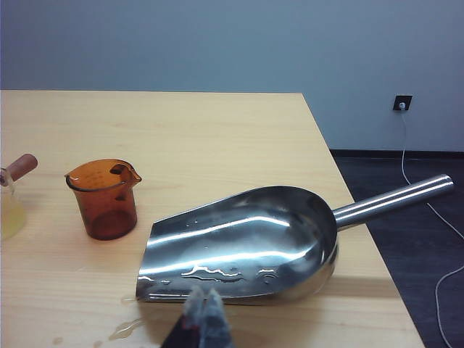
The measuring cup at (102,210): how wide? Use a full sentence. In reality, the measuring cup at (102,210) is 4.9 centimetres wide.
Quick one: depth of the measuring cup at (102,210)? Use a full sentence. The depth of the measuring cup at (102,210) is 30.5 centimetres.
